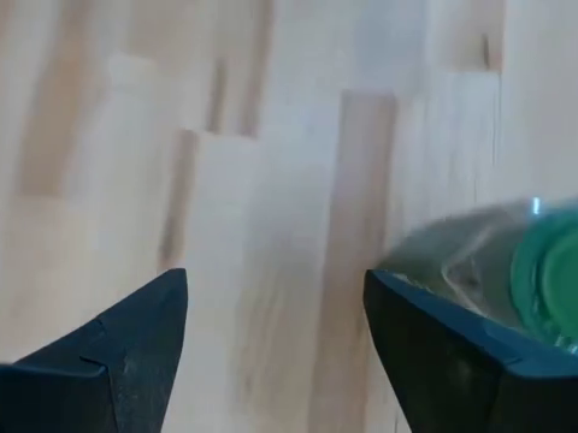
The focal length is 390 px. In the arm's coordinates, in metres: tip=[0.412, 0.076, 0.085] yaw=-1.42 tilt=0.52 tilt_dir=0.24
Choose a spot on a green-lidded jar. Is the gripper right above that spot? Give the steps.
Green-lidded jar: at (518, 259)
Spot straight below the gripper: (269, 283)
Gap right in the picture ≈ 0.063 m
Gap up in the picture ≈ 0.007 m
Picture right, in the arm's axes = (cos(yaw), sin(yaw)) = (cos(-1.42), sin(-1.42)) = (0.150, -0.989)
Picture up, in the arm's axes = (-sin(yaw), cos(yaw)) = (0.989, 0.150)
Move = gap right × picture right + gap up × picture up = 0.063 × (0.150, -0.989) + 0.007 × (0.989, 0.150) = (0.016, -0.061) m
Goal = tip + move = (0.412, 0.076) + (0.016, -0.061) = (0.428, 0.015) m
Length of the move = √(0.016² + (-0.061)²) = 0.063 m
Lined up (within 0.02 m)? 0.063 ≥ 0.02, so no
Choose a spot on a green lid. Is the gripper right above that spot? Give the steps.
Green lid: at (566, 254)
Spot straight below the gripper: (269, 283)
Gap right in the picture ≈ 0.072 m
Gap up in the picture ≈ 0.007 m
Picture right, in the arm's axes = (cos(yaw), sin(yaw)) = (cos(-1.42), sin(-1.42)) = (0.150, -0.989)
Picture up, in the arm's axes = (-sin(yaw), cos(yaw)) = (0.989, 0.150)
Move = gap right × picture right + gap up × picture up = 0.072 × (0.150, -0.989) + 0.007 × (0.989, 0.150) = (0.018, -0.070) m
Goal = tip + move = (0.412, 0.076) + (0.018, -0.070) = (0.430, 0.006) m
Length of the move = √(0.018² + (-0.070)²) = 0.072 m
Lined up (within 0.02 m)? 0.072 ≥ 0.02, so no
